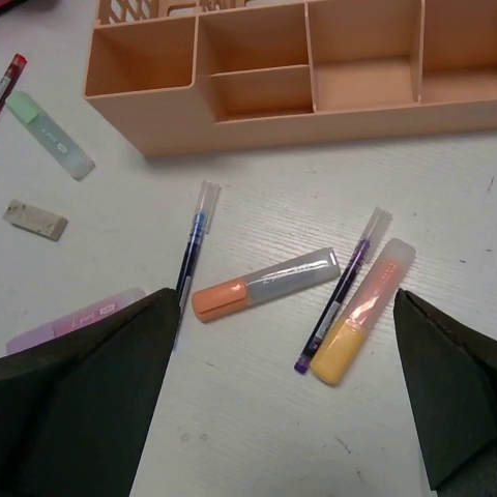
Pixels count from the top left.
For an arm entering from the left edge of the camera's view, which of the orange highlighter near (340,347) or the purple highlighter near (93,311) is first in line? The purple highlighter
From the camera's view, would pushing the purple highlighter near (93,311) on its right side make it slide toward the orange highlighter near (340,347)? No
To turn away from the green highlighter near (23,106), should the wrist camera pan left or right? Right
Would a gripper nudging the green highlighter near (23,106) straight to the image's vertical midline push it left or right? Right
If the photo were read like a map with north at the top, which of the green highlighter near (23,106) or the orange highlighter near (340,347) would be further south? The orange highlighter
